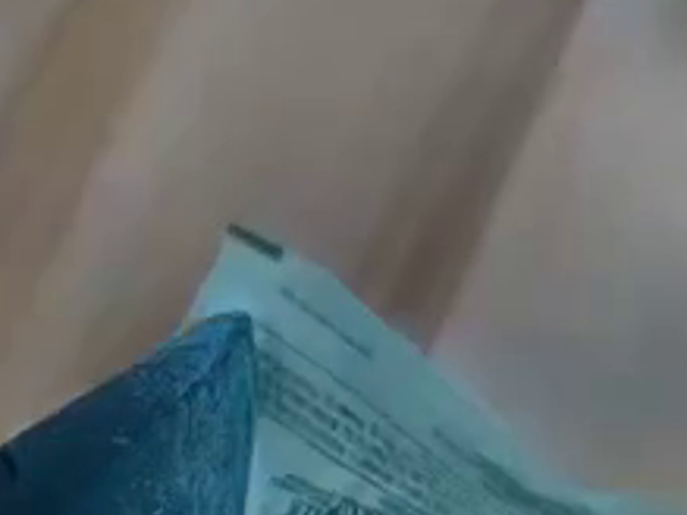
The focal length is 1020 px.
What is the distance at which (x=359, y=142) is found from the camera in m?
0.120

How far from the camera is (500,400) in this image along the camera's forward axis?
0.116 meters

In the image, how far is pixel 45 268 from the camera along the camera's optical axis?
12.6 cm

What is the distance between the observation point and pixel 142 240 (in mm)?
124

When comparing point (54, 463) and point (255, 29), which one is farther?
point (255, 29)

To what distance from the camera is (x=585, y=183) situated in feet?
0.379

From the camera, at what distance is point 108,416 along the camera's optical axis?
85 millimetres

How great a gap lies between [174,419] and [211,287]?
1.40 inches

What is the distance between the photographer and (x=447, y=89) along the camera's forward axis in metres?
0.119

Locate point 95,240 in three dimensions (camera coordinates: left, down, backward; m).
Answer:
(0.029, -0.002, -0.125)

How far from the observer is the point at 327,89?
121mm

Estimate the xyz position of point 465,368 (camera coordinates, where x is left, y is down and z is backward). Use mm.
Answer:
(-14, 13, -117)

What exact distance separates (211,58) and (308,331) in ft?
0.115

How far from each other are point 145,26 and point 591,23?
0.176 feet

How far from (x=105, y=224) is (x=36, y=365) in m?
0.018

